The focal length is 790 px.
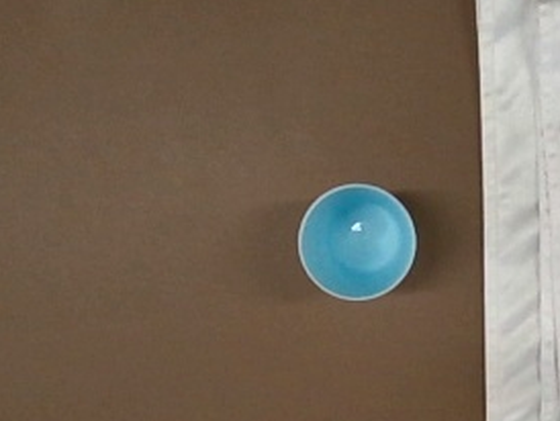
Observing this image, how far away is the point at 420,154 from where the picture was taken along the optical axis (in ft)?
1.950

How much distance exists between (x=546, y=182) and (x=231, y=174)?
237 mm

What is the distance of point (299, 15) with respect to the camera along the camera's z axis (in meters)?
0.610

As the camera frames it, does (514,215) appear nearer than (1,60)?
Yes

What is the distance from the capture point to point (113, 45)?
0.635m

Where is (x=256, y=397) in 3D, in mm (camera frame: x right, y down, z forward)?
(-18, 145, 616)

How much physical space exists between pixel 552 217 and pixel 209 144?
0.265 metres

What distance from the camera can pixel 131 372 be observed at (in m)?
0.633

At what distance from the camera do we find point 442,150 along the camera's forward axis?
0.591 metres

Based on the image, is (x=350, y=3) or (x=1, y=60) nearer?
(x=350, y=3)

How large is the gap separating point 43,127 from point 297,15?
21.0 cm

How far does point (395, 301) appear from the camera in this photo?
1.960ft

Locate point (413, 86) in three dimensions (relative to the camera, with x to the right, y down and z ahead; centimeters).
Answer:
(10.1, -9.2, 59.5)

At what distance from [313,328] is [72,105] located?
0.248m

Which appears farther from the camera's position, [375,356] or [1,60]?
[1,60]

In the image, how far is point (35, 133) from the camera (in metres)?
0.645

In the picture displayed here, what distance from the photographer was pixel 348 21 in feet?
1.981

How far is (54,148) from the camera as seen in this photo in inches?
25.30

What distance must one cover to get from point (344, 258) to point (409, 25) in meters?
0.180

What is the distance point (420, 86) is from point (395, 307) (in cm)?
16.7

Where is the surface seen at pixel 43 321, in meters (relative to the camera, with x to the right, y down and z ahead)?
(-0.180, 0.088, 0.644)
